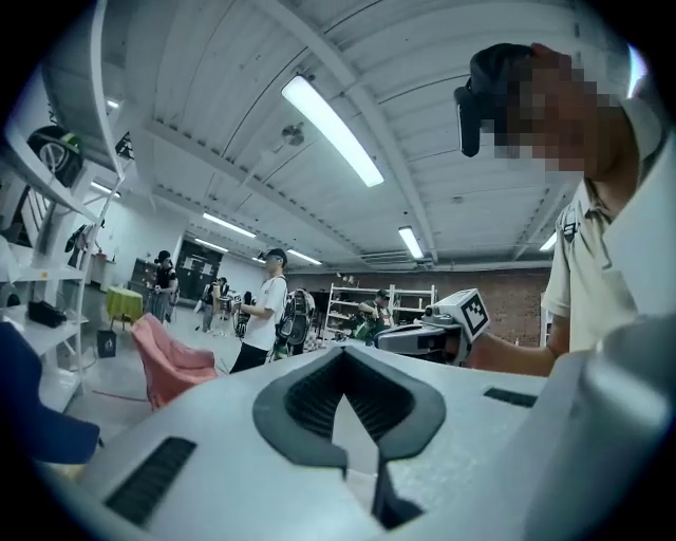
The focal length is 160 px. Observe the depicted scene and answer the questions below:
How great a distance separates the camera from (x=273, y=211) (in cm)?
314.5

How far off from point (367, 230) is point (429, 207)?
4.731ft

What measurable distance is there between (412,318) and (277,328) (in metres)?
3.360

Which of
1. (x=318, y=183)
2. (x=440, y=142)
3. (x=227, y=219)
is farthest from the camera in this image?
(x=227, y=219)

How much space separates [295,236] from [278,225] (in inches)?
23.57

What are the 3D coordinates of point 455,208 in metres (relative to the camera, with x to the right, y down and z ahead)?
(1.830, -0.962, 2.132)

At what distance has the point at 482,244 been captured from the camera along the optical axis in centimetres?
283.9

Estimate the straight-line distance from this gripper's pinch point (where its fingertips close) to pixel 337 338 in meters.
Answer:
2.349

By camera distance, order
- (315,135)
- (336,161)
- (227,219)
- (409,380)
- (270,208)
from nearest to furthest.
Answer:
(409,380) → (315,135) → (336,161) → (270,208) → (227,219)

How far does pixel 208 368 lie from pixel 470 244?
479.3 centimetres

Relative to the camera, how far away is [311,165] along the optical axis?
1.894 meters

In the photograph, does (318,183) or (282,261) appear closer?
(282,261)

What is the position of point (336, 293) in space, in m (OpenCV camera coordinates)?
(-0.130, 0.786, 5.167)

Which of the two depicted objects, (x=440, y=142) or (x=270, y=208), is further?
(x=270, y=208)

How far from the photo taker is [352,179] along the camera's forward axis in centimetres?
206.0

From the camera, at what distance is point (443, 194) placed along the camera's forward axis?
76.87 inches

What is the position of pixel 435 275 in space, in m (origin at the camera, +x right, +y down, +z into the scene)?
(2.495, 0.160, 3.832)

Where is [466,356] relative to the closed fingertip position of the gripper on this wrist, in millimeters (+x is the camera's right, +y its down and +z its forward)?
(188, 83, 82)

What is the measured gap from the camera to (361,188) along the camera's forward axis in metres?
2.221

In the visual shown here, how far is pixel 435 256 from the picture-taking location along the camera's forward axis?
3.487m

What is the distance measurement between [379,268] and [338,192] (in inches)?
112.98

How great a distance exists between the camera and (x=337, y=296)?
512.3 centimetres

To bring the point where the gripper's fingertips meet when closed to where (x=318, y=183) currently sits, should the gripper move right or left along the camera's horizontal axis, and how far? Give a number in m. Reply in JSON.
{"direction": "left", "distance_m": 0.338}

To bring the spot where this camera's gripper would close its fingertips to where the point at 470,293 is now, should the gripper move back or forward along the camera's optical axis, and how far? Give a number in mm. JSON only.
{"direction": "forward", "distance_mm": 110}

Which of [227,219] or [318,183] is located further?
[227,219]

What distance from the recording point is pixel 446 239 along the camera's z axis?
3078 mm

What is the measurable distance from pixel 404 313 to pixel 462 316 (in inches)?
159.85
